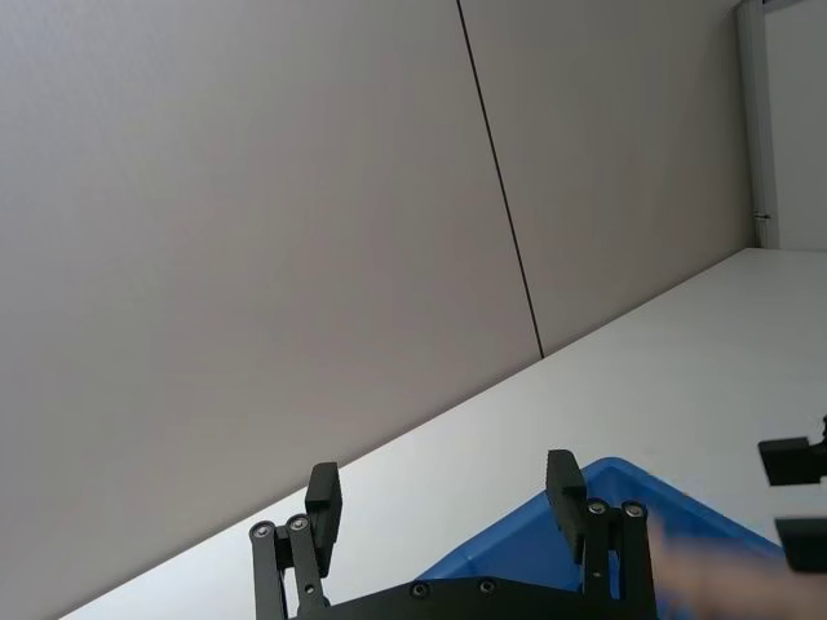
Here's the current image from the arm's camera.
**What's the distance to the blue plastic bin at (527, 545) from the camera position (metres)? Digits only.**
0.320

